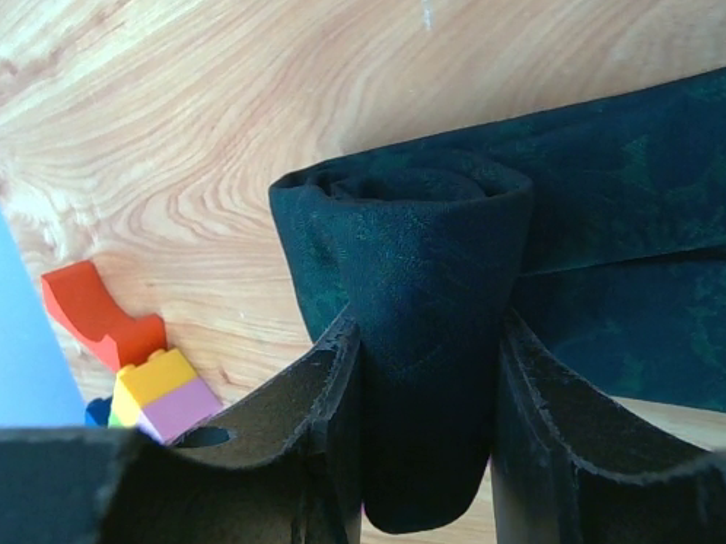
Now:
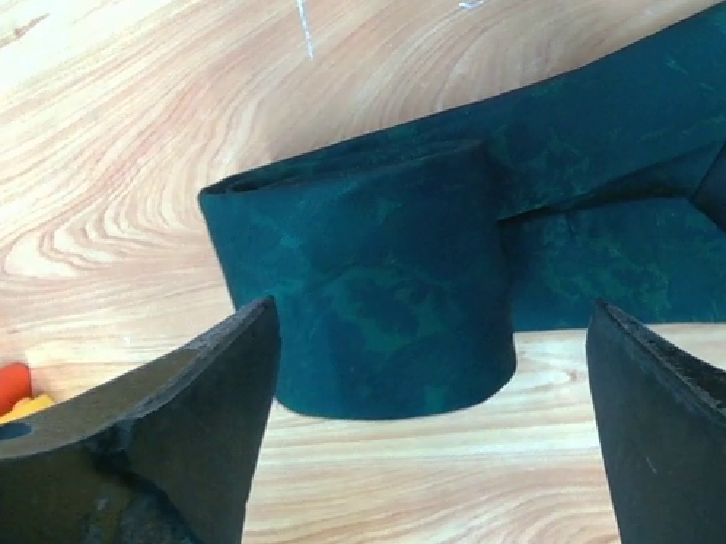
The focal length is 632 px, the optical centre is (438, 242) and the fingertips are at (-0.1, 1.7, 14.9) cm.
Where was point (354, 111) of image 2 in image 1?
[479, 97]
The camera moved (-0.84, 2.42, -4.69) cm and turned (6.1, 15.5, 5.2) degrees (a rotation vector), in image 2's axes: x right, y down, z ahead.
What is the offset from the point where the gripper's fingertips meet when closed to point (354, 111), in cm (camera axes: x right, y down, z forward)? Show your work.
Match in image 1: (479, 97)
Lens distortion: small
Corrected for the turn = (479, 97) rotated by (-6.1, -15.5, -5.2) degrees = (297, 169)
Shift in y = 169 − 111 = 58 px
Pixels from centre = 169 − 242 = -73 px
Depth = (focal length × move down − pixels from centre × move ahead) ÷ shift = (632 × 2.42 − (-73) × (-4.69)) ÷ 58 = (1529.44 − 342.37) ÷ 58 = 1187.07 ÷ 58 = 20.5 cm
Right of the camera = (x − centre x) × depth ÷ focal length = (354 − 438) × 20.5 ÷ 632 = -2.7 cm
Down from the camera = (y − centre y) × depth ÷ focal length = (111 − 242) × 20.5 ÷ 632 = -4.2 cm
Offset = (right, down, depth) − fingertips = (-2.7, -4.2, 20.5) − (-0.1, 1.7, 14.9) = (-2.6, -5.9, 5.6) cm
Is that point where the fingertips would close? no
